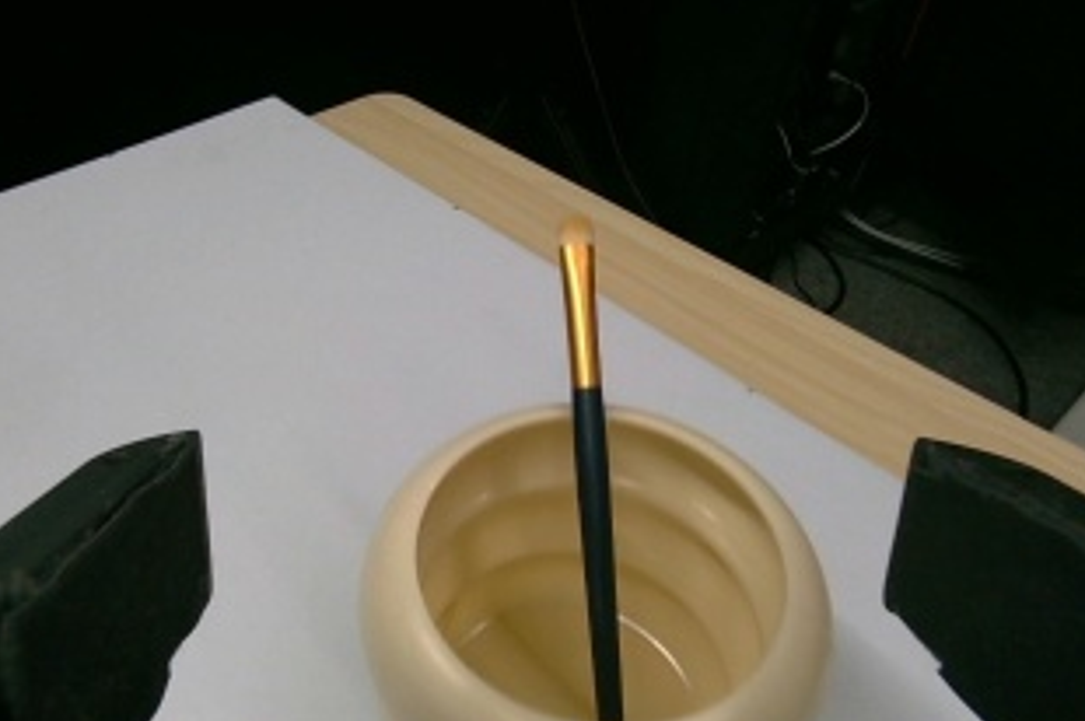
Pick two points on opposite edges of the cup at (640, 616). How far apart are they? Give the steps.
True size: about 9.7 cm
Endpoints: (362, 616), (831, 616)
Size in the image = 831 - 362 = 469 px
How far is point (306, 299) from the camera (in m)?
0.381
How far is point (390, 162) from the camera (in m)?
0.513
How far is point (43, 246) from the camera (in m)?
0.420
